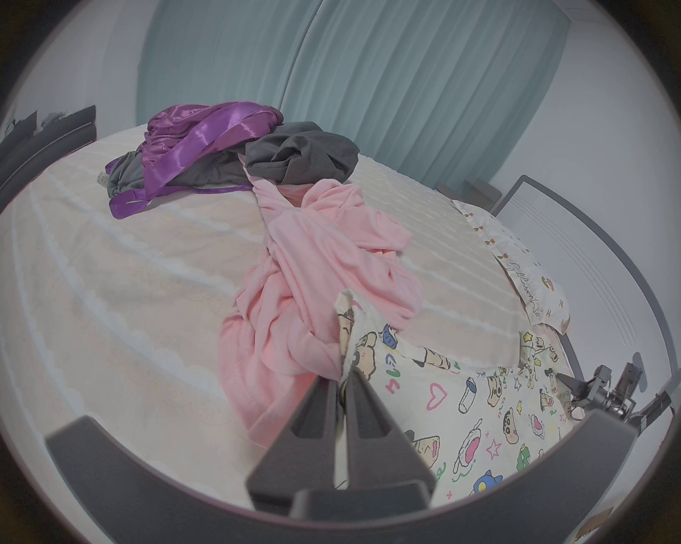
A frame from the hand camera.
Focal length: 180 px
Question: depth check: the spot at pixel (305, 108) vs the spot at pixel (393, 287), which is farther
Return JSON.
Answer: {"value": "spot at pixel (305, 108)"}

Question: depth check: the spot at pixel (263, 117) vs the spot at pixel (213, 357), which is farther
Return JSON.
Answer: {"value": "spot at pixel (263, 117)"}

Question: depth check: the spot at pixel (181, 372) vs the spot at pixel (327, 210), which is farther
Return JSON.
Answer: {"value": "spot at pixel (327, 210)"}

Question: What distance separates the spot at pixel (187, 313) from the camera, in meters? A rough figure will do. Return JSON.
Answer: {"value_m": 0.12}

